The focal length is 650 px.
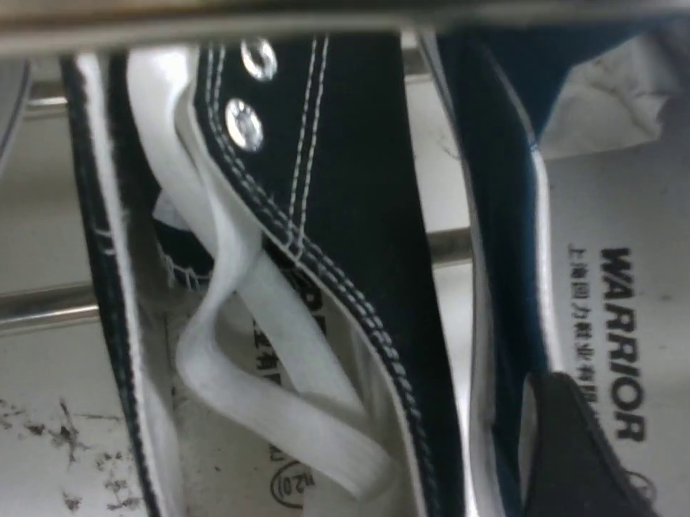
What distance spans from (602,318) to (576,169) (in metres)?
0.039

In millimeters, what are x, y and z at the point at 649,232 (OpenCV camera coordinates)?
(78, -7, 165)

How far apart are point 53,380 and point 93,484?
0.041 meters

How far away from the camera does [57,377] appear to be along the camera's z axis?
247 millimetres

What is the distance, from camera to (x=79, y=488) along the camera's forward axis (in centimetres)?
24.1

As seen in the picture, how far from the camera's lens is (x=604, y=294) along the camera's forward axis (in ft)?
0.543

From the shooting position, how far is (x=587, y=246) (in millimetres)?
167

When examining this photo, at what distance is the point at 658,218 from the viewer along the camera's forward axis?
164mm

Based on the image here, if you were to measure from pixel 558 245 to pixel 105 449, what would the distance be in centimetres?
17.8

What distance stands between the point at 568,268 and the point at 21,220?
7.96 inches

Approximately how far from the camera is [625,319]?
0.164m

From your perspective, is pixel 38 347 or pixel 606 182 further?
pixel 38 347

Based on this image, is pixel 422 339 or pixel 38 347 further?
pixel 38 347

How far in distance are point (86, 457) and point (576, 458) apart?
208 mm

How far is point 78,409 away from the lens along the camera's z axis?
0.807 feet

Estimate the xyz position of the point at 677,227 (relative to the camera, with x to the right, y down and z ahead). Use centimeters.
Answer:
(8.4, -0.8, 16.3)

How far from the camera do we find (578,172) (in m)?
0.169

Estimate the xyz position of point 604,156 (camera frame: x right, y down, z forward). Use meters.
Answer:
(0.067, -0.027, 0.167)

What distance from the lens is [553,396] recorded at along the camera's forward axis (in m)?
0.105
